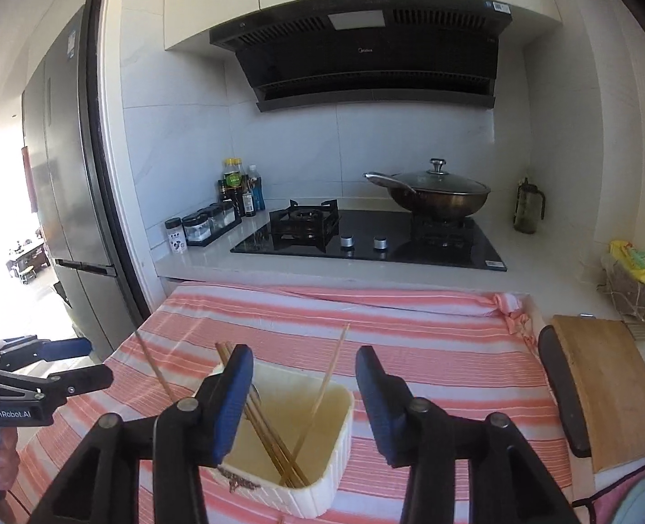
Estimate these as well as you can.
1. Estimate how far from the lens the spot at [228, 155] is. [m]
1.112 meters
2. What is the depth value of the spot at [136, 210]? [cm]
68.1 centimeters
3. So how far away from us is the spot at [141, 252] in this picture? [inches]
28.2 inches
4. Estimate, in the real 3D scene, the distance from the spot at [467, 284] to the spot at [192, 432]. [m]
0.595 meters
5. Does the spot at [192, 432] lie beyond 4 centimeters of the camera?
Yes
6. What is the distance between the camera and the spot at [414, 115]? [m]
0.906 meters
